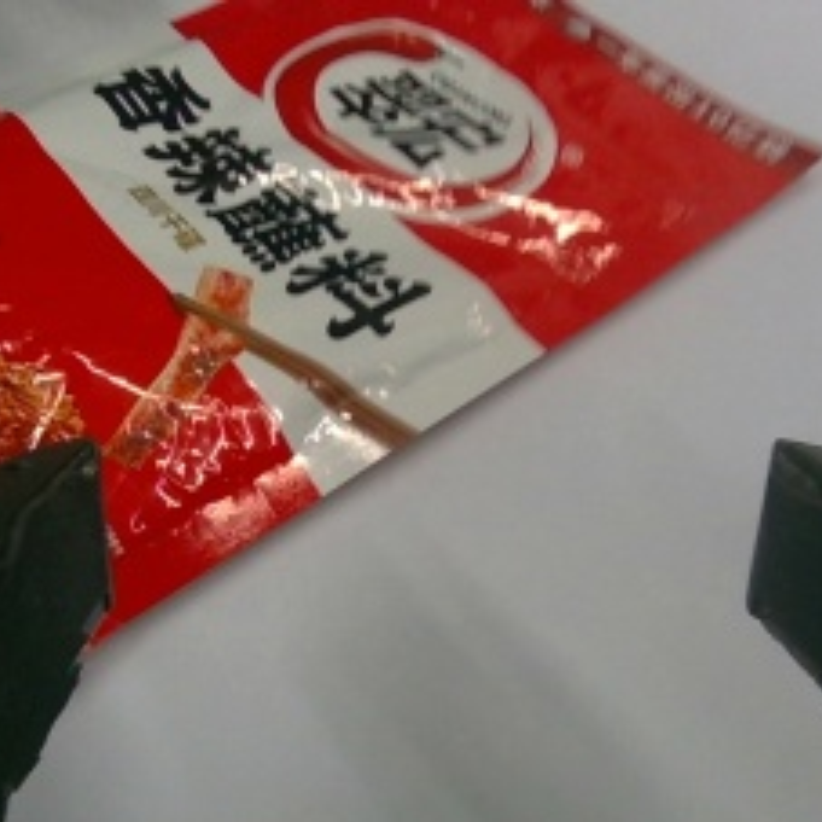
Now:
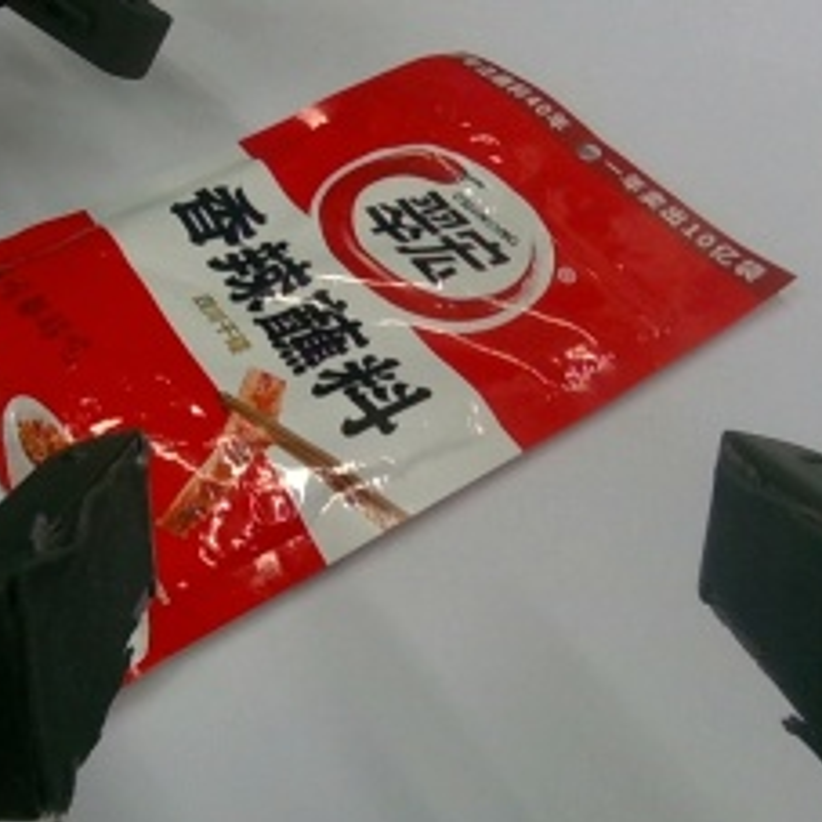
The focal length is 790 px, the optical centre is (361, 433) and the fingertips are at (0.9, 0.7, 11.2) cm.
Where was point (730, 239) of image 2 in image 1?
[748, 114]
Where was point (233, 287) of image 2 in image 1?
[177, 178]
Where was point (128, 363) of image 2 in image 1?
[52, 263]
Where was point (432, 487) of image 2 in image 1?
[442, 396]
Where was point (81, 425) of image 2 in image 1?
out of view
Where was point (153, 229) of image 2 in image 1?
[73, 115]
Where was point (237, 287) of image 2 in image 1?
[182, 178]
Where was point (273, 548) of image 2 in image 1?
[252, 479]
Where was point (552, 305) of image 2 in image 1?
[557, 190]
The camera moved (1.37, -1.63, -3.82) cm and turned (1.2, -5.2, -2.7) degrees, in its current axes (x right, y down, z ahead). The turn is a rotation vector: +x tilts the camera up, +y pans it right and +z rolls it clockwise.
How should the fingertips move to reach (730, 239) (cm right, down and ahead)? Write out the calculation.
Match in image 1: (748, 114)
Lens distortion: small
Corrected for the turn = (748, 114) rotated by (-1.2, 5.2, 2.7) degrees = (853, 138)
Parallax in x = 853 − 730 = 123 px
Pixels from centre = 853 − 361 = 492 px
Depth = (focal length × move right − pixels from centre × move ahead) ÷ parallax = (790 × 1.37 − 492 × (-3.82)) ÷ 123 = (1082.3 − (-1879.44)) ÷ 123 = 2961.74 ÷ 123 = 24.1 cm
Right of the camera ≈ 11.4 cm
Down from the camera ≈ -6.0 cm
From the fingertips = (right, down, depth) − fingertips = (11.4, -6.0, 24.1) − (0.9, 0.7, 11.2) = (10.5, -6.7, 12.9) cm
Between the fingers? no
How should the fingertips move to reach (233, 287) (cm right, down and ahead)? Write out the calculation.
Match in image 1: (177, 178)
Lens distortion: small
Corrected for the turn = (177, 178) rotated by (-1.2, 5.2, 2.7) degrees = (264, 194)
Parallax in y = 194 − 287 = -93 px
Pixels from centre = 194 − 433 = -239 px
Depth = (focal length × move down − pixels from centre × move ahead) ÷ parallax = (790 × (-1.63) − (-239) × (-3.82)) ÷ (-93) = (-1287.7 − 912.98) ÷ (-93) = -2200.68 ÷ (-93) = 23.7 cm
Right of the camera = (x − centre x) × depth ÷ focal length = (233 − 361) × 23.7 ÷ 790 = -3.8 cm
Down from the camera = (y − centre y) × depth ÷ focal length = (287 − 433) × 23.7 ÷ 790 = -4.4 cm
From the fingertips = (right, down, depth) − fingertips = (-3.8, -4.4, 23.7) − (0.9, 0.7, 11.2) = (-4.7, -5.1, 12.5) cm
Between the fingers? no
